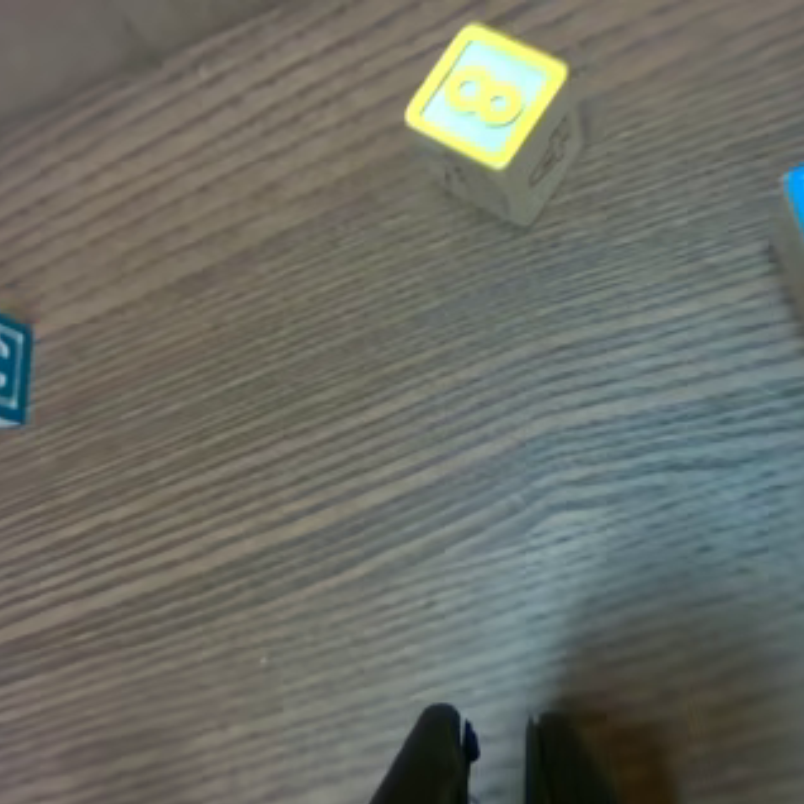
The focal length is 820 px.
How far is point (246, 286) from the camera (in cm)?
22.4
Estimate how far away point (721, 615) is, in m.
0.18
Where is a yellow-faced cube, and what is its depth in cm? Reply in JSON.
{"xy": [494, 122], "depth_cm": 18.0}
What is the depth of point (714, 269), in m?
0.20
